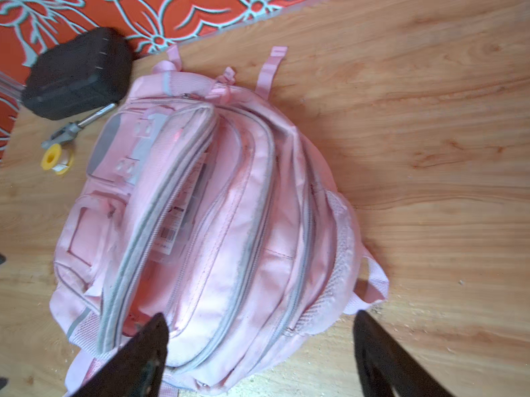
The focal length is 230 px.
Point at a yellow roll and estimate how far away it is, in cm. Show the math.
Location: (57, 161)
Edges: (44, 153), (69, 166)
Apparent size = sqrt((69 - 44)^2 + (166 - 153)^2) = 28 px
Physical size: about 6.1 cm
Depth = focal length * physical size / apparent size = 230 * 6.1 / 28 = 50.1 cm
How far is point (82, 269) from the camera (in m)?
0.324
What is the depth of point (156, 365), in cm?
8.3
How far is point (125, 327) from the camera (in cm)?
19.8
